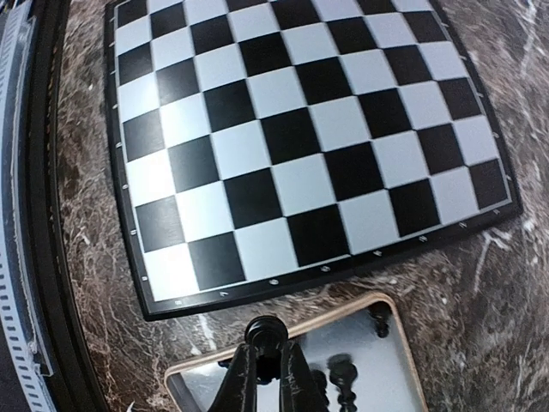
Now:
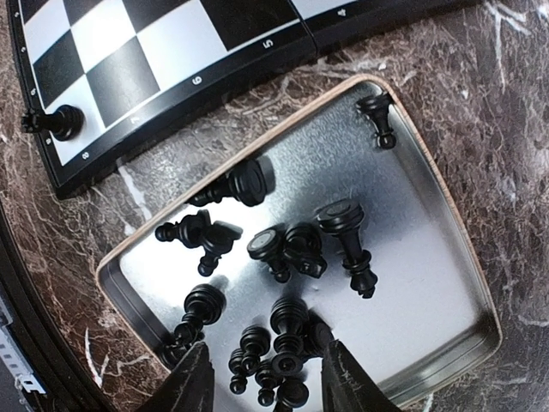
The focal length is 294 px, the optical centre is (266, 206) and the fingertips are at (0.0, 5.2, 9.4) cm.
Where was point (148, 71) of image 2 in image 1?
[239, 263]
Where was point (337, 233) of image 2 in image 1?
[338, 385]
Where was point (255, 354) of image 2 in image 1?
out of view
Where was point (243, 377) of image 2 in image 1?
out of view
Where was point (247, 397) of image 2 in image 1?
out of view
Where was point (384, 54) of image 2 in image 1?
[397, 273]
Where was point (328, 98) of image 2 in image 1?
[352, 309]
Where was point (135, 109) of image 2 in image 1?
[225, 286]
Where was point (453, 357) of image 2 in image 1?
out of view
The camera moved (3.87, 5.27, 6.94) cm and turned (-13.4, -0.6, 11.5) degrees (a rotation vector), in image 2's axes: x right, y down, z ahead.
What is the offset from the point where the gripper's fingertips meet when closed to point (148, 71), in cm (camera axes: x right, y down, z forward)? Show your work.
Same point in image 1: (239, 263)
Lens distortion: too large to triangulate
Estimated depth ≈ 10.9 cm
Right of the camera ≈ -5.0 cm
Down from the camera ≈ -5.7 cm
Offset = (right, down, depth) - fingertips = (-5.0, -5.7, 10.9) - (0.0, 5.2, 9.4) = (-5.0, -10.9, 1.5) cm
If I closed now, would that point be between the fingertips? no
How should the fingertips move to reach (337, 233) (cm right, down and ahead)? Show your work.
Same point in image 1: (338, 385)
Lens distortion: too large to triangulate
Estimated depth ≈ 11.3 cm
Right of the camera = (x - centre x) · depth / focal length = (337 - 266) · 11.3 / 294 = 2.7 cm
Down from the camera = (y - centre y) · depth / focal length = (233 - 206) · 11.3 / 294 = 1.0 cm
Offset = (right, down, depth) - fingertips = (2.7, 1.0, 11.3) - (0.0, 5.2, 9.4) = (2.7, -4.2, 1.9) cm
If I closed now, would that point be between the fingertips? no
